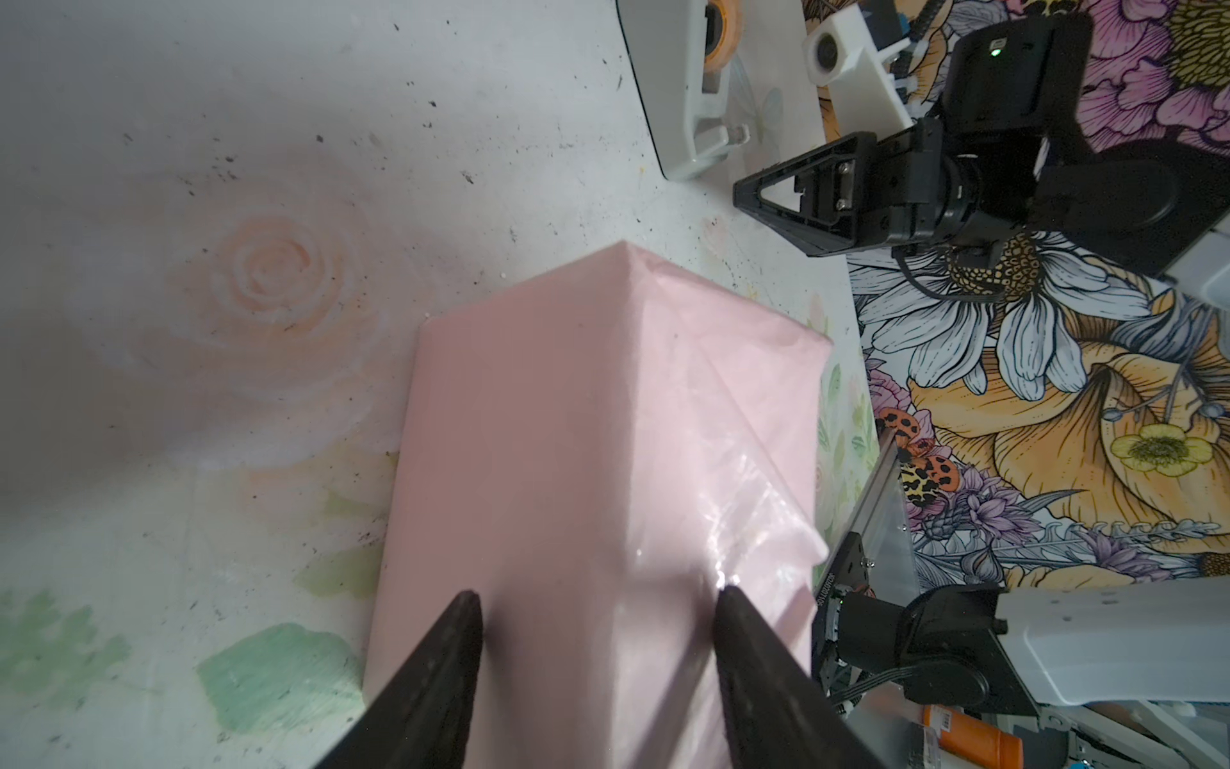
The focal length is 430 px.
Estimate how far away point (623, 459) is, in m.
0.081
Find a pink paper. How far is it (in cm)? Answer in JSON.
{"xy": [604, 487], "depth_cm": 8.1}
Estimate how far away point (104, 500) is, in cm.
12.1
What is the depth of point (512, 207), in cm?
21.5
